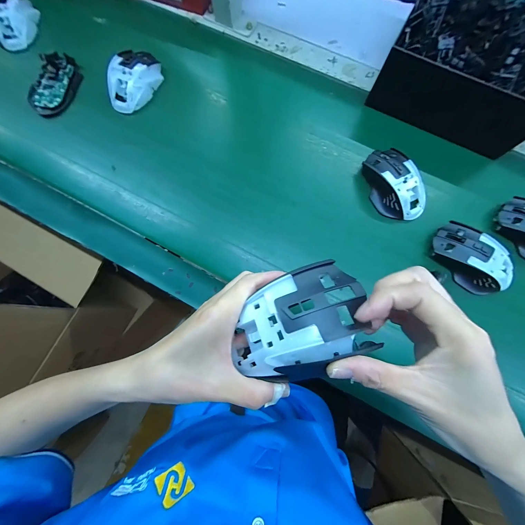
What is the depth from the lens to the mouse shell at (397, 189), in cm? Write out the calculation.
Edges: (393, 148), (393, 219)
Physical span across the view ≈ 10.7 cm
Apparent span = 219 - 148 = 71 px
Focal length ≈ 230 px
Depth = focal length · physical span / apparent span = 230 · 10.7 / 71 = 34.7 cm
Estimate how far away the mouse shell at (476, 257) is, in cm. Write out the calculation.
Edges: (436, 231), (509, 287)
Physical span across the view ≈ 12.7 cm
Apparent span = √((509 - 436)² + (287 - 231)²) = 92 px
Depth = focal length · physical span / apparent span = 230 · 12.7 / 92 = 31.8 cm
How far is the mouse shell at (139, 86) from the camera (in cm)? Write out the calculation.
Edges: (131, 50), (131, 114)
Physical span across the view ≈ 10.7 cm
Apparent span = 114 - 50 = 64 px
Depth = focal length · physical span / apparent span = 230 · 10.7 / 64 = 38.5 cm
